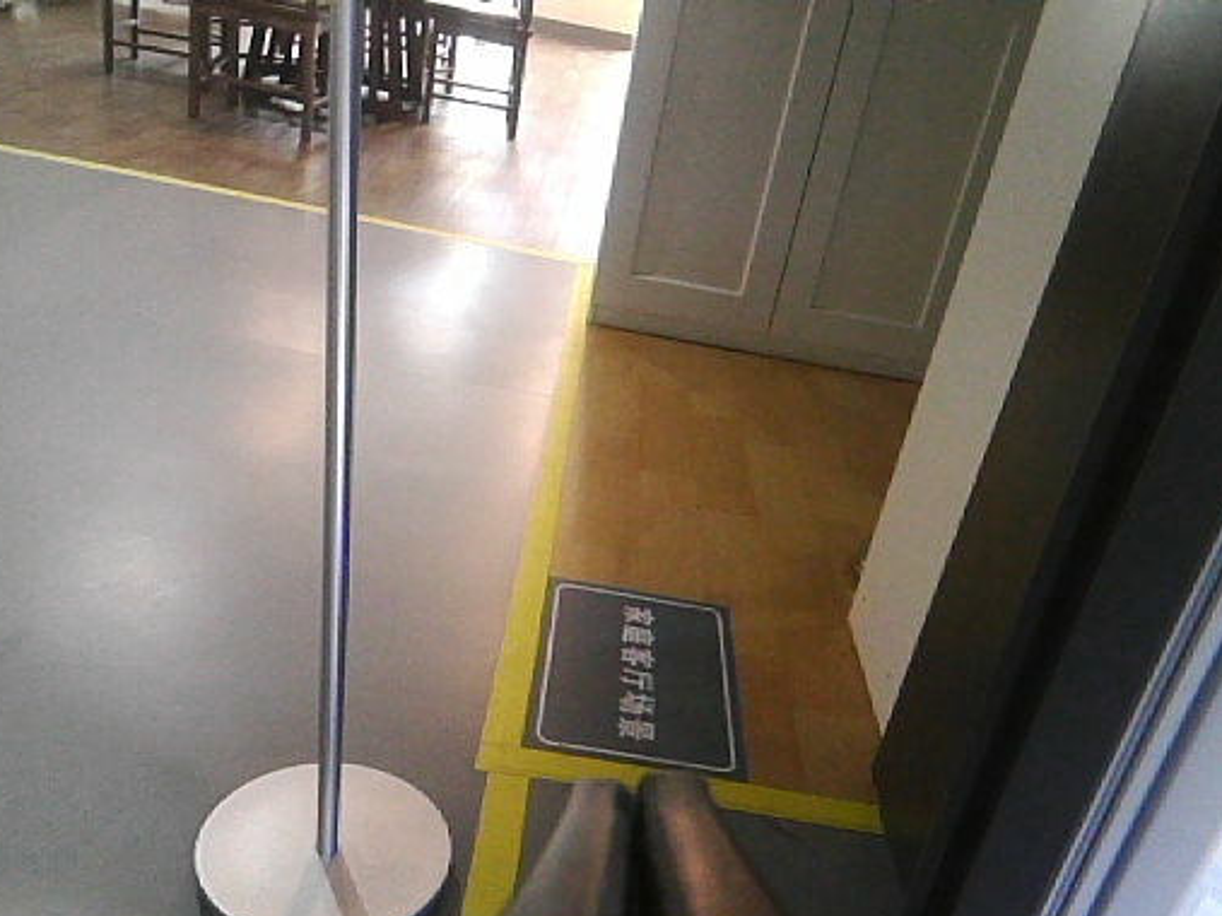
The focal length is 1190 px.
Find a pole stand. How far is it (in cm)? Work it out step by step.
Position in the image: (268, 885)
Edges: (196, 859), (449, 859)
Apparent size = 449 − 196 = 253 px
Actual size ≈ 27.2 cm
Distance from the camera = focal length × actual size ÷ apparent size = 1190 × 27.2 ÷ 253 = 127.9 cm
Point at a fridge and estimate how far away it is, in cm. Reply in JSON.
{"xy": [1153, 770], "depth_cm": 47.9}
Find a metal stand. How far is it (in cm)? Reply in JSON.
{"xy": [345, 890], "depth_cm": 129.6}
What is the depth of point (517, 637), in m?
1.856
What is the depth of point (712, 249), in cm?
324.2
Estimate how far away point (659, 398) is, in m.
2.862
